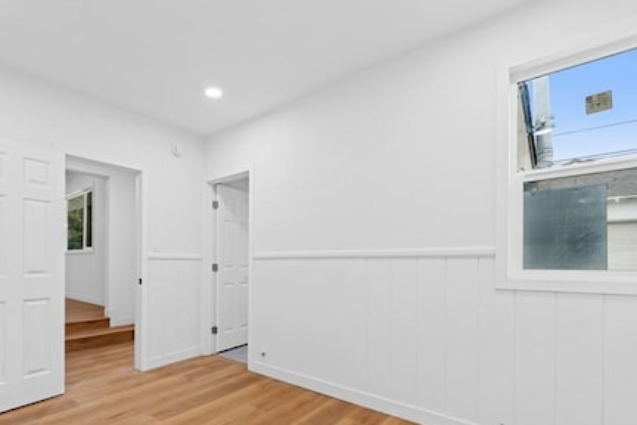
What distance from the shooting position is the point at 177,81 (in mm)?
2979

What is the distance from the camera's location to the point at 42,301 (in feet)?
8.14

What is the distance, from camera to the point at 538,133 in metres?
2.48

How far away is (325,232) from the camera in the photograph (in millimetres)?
3104

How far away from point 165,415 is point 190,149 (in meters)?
2.79

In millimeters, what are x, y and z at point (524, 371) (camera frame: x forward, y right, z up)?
(2195, 1141, -921)

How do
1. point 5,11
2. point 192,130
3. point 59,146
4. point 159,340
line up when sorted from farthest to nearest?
point 192,130 > point 159,340 > point 59,146 > point 5,11

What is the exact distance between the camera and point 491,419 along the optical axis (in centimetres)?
225

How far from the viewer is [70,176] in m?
6.14

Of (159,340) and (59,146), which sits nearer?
(59,146)

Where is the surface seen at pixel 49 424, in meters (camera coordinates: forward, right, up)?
(2.03, -1.82, -1.43)

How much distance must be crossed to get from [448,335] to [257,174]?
225 cm

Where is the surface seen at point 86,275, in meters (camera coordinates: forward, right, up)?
(5.76, -4.16, -1.11)

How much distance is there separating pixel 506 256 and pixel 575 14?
1.34 m

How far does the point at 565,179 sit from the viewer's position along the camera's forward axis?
2.33 metres

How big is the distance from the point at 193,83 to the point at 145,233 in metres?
1.51

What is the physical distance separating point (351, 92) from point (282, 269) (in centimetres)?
162

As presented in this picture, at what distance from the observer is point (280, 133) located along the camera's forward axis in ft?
11.6

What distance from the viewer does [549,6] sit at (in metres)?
2.41

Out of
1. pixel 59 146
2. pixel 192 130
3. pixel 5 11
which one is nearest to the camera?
pixel 5 11

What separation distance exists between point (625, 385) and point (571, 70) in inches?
67.3

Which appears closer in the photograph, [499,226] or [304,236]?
[499,226]

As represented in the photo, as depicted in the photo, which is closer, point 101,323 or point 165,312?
point 165,312
